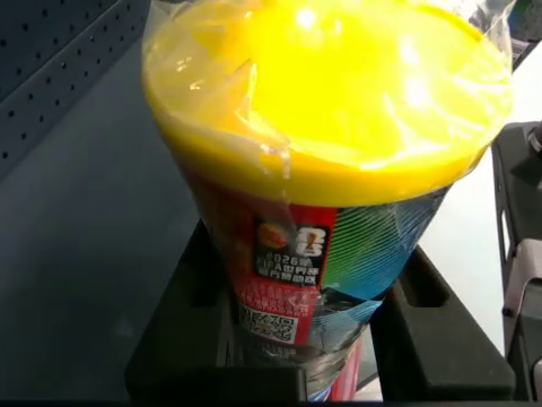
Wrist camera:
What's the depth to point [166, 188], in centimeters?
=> Around 31.3 centimeters.
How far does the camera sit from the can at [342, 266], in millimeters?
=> Around 61 millimeters.
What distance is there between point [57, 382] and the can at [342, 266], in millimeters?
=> Around 231 millimeters.
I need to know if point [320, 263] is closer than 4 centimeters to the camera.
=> No.
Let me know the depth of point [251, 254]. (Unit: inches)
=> Around 2.5 inches.
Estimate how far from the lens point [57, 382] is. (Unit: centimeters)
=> Around 21.7 centimeters.
